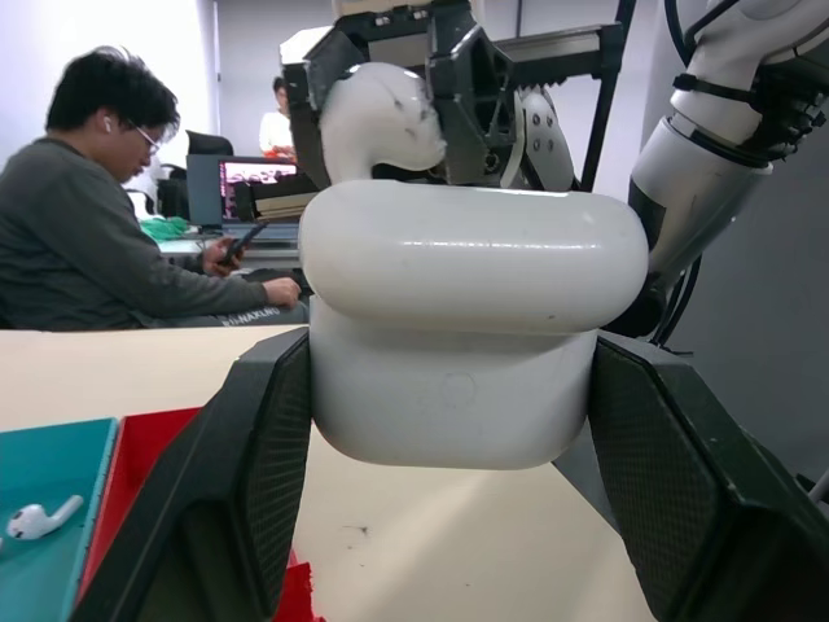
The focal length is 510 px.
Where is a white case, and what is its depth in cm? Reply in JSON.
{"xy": [473, 323], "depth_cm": 8.0}
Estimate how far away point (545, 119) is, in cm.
21.6
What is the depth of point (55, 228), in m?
0.869
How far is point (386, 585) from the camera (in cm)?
24.6
